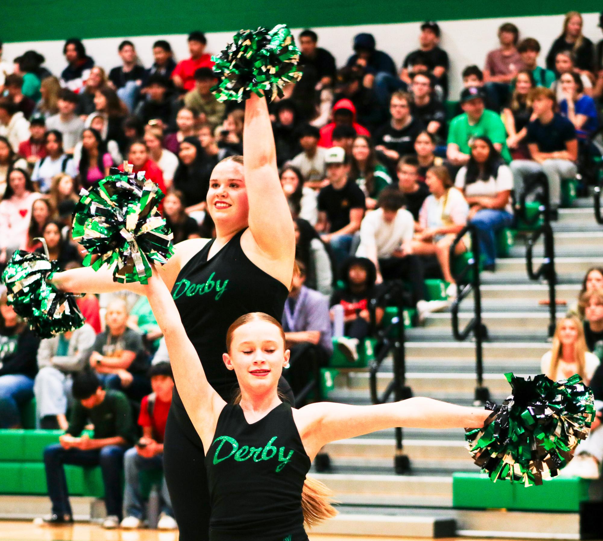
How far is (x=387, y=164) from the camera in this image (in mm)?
18891

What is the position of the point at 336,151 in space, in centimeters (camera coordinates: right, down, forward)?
(29, -97, 1748)

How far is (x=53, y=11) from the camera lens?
2784cm

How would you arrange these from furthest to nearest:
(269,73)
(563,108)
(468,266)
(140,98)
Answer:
(140,98), (563,108), (468,266), (269,73)

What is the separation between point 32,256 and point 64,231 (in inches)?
484

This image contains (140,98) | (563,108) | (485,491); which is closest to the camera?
(485,491)

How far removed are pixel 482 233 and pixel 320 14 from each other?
29.0 feet

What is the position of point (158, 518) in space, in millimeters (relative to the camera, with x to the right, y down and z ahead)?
(-948, 1640, 14180)

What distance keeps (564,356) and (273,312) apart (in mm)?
7653

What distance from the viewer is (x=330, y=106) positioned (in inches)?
850

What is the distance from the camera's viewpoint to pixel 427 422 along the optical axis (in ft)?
16.4

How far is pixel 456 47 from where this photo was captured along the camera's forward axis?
23.0 meters

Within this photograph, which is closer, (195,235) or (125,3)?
(195,235)

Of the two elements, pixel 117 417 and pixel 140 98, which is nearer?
pixel 117 417

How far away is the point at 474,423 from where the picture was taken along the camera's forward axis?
16.6 ft

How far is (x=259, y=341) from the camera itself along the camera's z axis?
17.7 feet

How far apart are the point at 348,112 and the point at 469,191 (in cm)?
276

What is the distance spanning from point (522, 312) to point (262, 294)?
1066cm

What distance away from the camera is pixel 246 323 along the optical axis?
5.48 metres

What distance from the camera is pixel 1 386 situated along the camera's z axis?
16.1 metres

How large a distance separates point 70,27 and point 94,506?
1352 cm

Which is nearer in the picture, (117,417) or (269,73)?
(269,73)

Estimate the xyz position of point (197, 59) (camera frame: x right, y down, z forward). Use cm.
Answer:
(-118, -239, 2434)
